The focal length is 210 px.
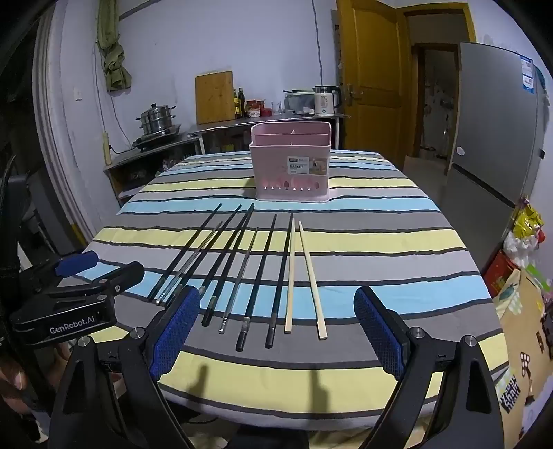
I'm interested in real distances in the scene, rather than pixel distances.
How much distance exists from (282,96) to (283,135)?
1.571 meters

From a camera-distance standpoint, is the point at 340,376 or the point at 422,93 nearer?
the point at 340,376

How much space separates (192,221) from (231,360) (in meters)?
0.267

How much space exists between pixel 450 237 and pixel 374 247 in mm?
154

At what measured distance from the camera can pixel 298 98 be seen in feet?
4.762

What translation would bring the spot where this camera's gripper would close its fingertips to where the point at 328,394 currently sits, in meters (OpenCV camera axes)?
(0.045, 0.106, 0.012)

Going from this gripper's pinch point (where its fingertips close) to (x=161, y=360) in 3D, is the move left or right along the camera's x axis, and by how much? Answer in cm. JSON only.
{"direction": "left", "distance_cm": 4.5}

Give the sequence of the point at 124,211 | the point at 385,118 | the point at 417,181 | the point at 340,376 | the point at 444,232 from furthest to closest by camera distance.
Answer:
the point at 417,181 → the point at 385,118 → the point at 124,211 → the point at 444,232 → the point at 340,376

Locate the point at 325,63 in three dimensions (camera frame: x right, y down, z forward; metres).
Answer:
(0.459, -1.555, 1.461)

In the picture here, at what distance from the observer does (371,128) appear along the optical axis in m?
1.599

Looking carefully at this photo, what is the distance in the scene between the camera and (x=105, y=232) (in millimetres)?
378

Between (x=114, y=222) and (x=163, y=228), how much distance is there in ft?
0.597

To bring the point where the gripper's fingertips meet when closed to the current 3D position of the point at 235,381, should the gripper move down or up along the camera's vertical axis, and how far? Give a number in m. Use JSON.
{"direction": "down", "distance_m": 0.101}

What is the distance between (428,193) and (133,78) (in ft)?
10.069

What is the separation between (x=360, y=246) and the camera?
0.289m

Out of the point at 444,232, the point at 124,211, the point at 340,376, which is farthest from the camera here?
the point at 124,211

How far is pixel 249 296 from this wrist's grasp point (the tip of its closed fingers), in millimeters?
121

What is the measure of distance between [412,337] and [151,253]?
0.359 metres

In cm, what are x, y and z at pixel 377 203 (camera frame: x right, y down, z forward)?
(19.3, -5.3, 36.6)

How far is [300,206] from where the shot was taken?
1.256ft

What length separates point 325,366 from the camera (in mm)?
165

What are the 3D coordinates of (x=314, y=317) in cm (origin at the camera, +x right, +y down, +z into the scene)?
(4.2, 9.1, 21.1)

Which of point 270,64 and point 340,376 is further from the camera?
point 270,64

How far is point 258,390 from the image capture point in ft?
0.494

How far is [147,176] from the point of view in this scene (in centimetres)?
135.3

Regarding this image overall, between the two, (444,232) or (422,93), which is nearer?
(444,232)

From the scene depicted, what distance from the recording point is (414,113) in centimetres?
235.9
